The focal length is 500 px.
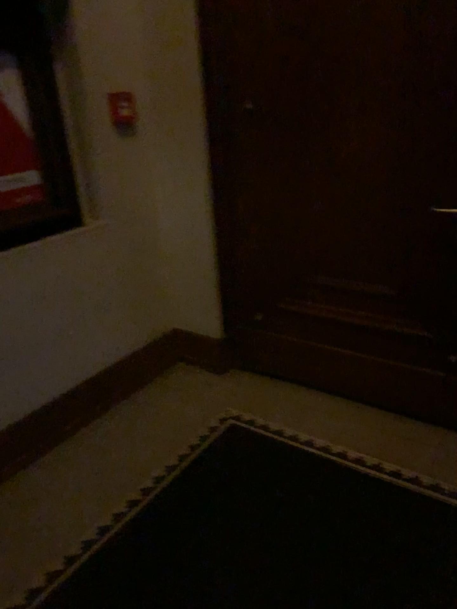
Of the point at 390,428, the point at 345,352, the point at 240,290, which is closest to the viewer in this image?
the point at 390,428

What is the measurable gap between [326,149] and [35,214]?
4.35ft

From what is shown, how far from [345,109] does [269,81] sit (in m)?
0.38

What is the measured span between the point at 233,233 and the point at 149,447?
1176mm

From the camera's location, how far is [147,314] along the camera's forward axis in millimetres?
2926

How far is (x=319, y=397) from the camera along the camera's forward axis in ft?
8.69

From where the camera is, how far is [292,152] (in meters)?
2.34

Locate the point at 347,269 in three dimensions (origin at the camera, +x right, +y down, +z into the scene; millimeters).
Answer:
(573, -138, 2406)

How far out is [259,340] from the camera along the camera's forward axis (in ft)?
9.29

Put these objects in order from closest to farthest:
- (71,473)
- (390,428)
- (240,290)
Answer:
1. (71,473)
2. (390,428)
3. (240,290)

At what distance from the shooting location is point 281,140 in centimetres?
235

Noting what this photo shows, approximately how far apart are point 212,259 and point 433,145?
1.25 m

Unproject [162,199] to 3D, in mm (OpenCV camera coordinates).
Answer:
(-361, -539, 2773)

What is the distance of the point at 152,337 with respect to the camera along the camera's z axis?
2.99 meters

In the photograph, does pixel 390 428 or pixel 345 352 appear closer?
pixel 390 428

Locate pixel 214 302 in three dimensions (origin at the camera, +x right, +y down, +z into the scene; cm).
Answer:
(-8, 2, 288)

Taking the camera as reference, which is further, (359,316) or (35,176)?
(359,316)

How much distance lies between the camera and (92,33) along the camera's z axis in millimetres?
2297

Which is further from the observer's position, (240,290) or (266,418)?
(240,290)

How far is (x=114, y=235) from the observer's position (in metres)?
2.63

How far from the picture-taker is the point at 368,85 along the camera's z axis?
2.05 m

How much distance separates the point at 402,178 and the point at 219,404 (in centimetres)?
143

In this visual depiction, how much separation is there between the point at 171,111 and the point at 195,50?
1.03 ft
